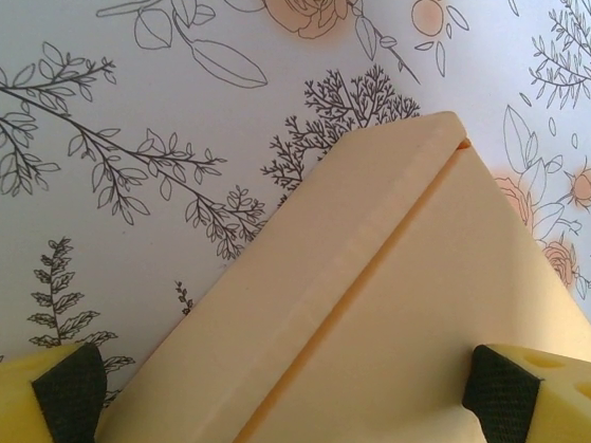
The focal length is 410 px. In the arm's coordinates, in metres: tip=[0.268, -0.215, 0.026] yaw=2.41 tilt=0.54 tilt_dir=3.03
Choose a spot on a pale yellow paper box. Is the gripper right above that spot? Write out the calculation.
Pale yellow paper box: at (322, 353)
Spot straight below the gripper: (284, 361)
Gap right in the image ≈ -0.001 m
Gap up in the image ≈ 0.010 m
Image right, in the arm's axes = (cos(yaw), sin(yaw)) = (cos(2.41), sin(2.41)) = (-0.744, 0.668)
Image up, in the arm's axes = (-sin(yaw), cos(yaw)) = (-0.668, -0.744)
Move = gap right × image right + gap up × image up = -0.001 × (-0.744, 0.668) + 0.010 × (-0.668, -0.744) = (-0.006, -0.008) m
Target = tip + move = (0.268, -0.215) + (-0.006, -0.008) = (0.262, -0.223) m
Distance to move = √((-0.006)² + (-0.008)²) = 0.010 m
Lined up (within 0.02 m)? 0.010 < 0.02, so yes
